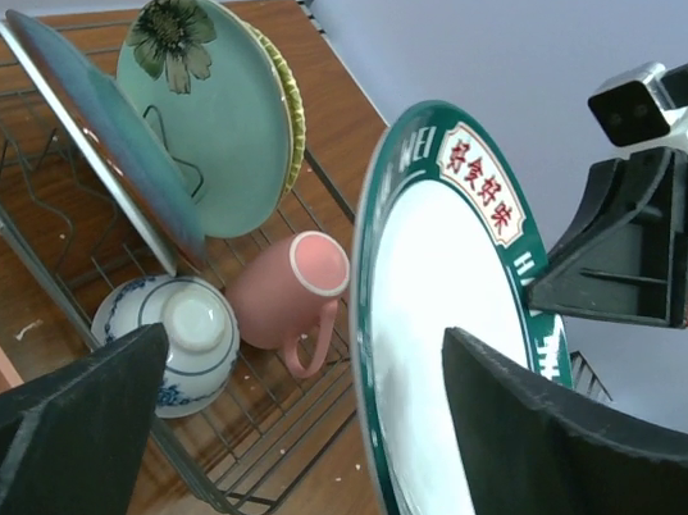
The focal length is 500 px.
**Which is more close to camera, the surface at [154, 328] or the surface at [466, 156]?**
the surface at [154, 328]

**Which is more close to camera, the surface at [194, 504] or the surface at [646, 154]?**
the surface at [646, 154]

**Which is more close to camera, the surface at [536, 294] or the surface at [188, 14]?**
the surface at [536, 294]

**If I'm looking through this camera, how far away is the surface at [306, 326]?**
0.422 meters

**Straight-line distance, the surface at [306, 326] to the surface at [466, 156]?**
0.238 meters

**dist the surface at [154, 328] to the surface at [188, 14]?**
0.318 meters

**Please give distance of the surface at [646, 154] from the surface at [194, 504].**
0.397 meters

